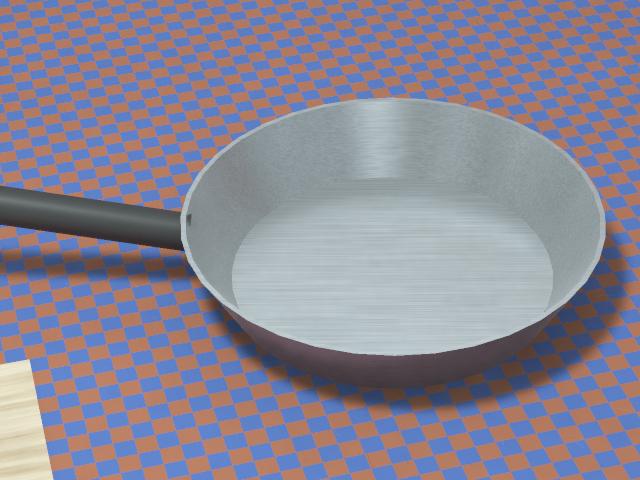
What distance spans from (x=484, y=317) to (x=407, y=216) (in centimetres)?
10.3

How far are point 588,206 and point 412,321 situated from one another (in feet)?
0.403

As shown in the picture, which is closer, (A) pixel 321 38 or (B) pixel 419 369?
(B) pixel 419 369

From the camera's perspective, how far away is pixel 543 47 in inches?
50.00

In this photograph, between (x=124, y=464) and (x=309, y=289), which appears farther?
(x=309, y=289)

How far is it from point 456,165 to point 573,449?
0.239 metres

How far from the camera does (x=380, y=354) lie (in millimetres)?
955

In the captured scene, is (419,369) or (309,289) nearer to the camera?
(419,369)

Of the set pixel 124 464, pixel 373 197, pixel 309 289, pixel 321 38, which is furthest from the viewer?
pixel 321 38

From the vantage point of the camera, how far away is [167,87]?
1.240m

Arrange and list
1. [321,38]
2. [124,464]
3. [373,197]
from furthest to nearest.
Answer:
[321,38] > [373,197] > [124,464]

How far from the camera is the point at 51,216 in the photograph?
104.2 cm

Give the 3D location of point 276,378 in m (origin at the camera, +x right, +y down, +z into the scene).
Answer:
(-0.024, 0.075, 1.009)

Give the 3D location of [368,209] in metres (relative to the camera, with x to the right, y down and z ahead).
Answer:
(0.029, -0.018, 1.122)

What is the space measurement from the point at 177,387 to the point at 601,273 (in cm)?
25.8

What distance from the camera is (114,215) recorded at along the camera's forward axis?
1046 millimetres

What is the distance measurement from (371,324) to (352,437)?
8.7 centimetres

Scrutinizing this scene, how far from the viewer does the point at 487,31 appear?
50.70 inches

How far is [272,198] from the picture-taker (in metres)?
1.123

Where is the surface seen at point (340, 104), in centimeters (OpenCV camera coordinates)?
(1.3, -8.3, 113.9)

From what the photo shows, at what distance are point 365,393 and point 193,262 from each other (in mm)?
119

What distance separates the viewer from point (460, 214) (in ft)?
3.661

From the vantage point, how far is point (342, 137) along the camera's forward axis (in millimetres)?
1141
